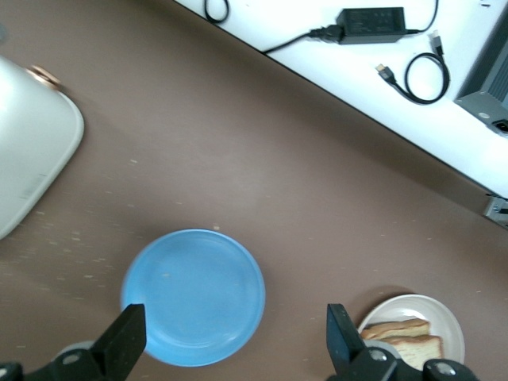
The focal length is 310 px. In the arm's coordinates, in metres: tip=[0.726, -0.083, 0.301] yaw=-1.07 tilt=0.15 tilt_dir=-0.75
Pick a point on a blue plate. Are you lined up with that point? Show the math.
Blue plate: at (196, 281)
Going straight down, the gripper lands at: (220, 227)
Offset right in the image ≈ -0.039 m
Offset up in the image ≈ -0.077 m
Image right, in the arm's axes = (cos(yaw), sin(yaw)) = (cos(-1.07), sin(-1.07)) = (0.480, -0.877)
Image up, in the arm's axes = (-sin(yaw), cos(yaw)) = (0.877, 0.480)
Move = offset right × image right + offset up × image up = -0.039 × (0.480, -0.877) + (-0.077) × (0.877, 0.480) = (-0.086, -0.003) m
New position = tip + move = (0.726, -0.083) + (-0.086, -0.003) = (0.640, -0.086) m
Length of the move = √((-0.086)² + (-0.003)²) = 0.086 m
Lined up (within 0.02 m)? 0.086 ≥ 0.02, so no
